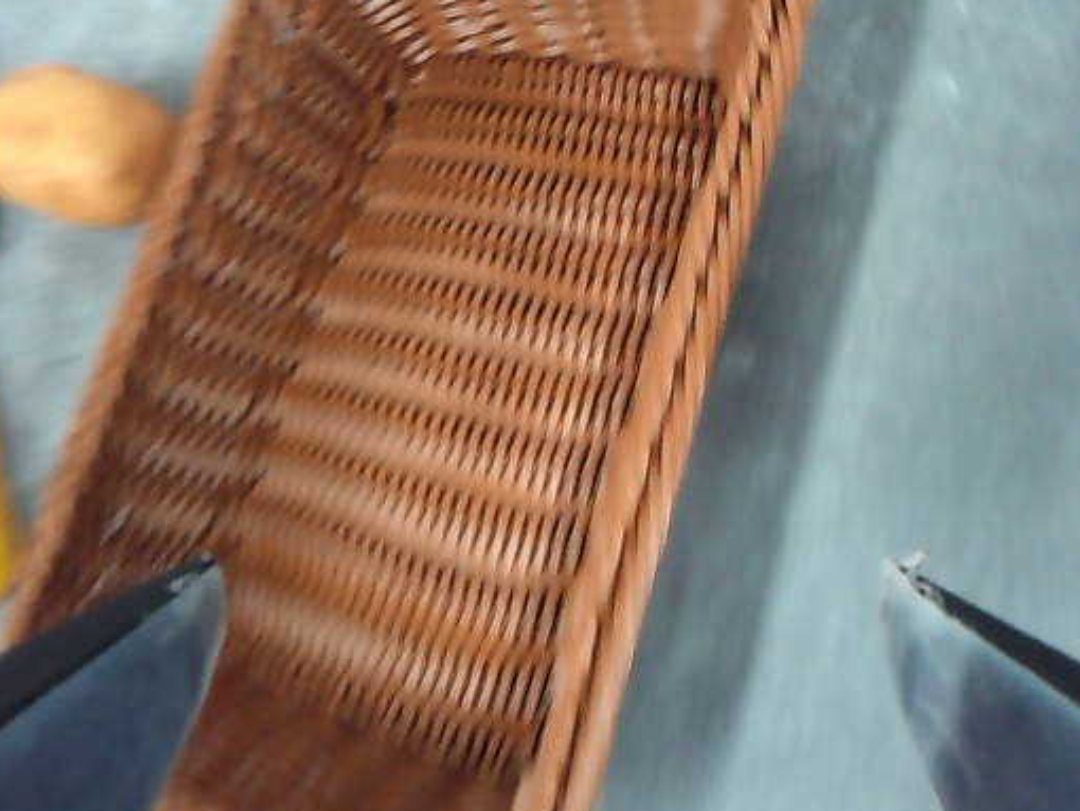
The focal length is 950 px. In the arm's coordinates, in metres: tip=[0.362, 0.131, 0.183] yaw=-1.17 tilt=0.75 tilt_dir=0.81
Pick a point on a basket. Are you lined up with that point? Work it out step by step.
Basket: at (475, 382)
Spot straight below the gripper: (772, 668)
Offset right in the image ≈ -0.088 m
Offset up in the image ≈ 0.089 m
Image right, in the arm's axes = (cos(yaw), sin(yaw)) = (cos(-1.17), sin(-1.17)) = (0.390, -0.921)
Image up, in the arm's axes = (-sin(yaw), cos(yaw)) = (0.921, 0.390)
Move = offset right × image right + offset up × image up = -0.088 × (0.390, -0.921) + 0.089 × (0.921, 0.390) = (0.048, 0.116) m
New position = tip + move = (0.362, 0.131) + (0.048, 0.116) = (0.410, 0.247) m
Distance to move = √(0.048² + 0.116²) = 0.126 m
Lined up (within 0.02 m)? 0.126 ≥ 0.02, so no
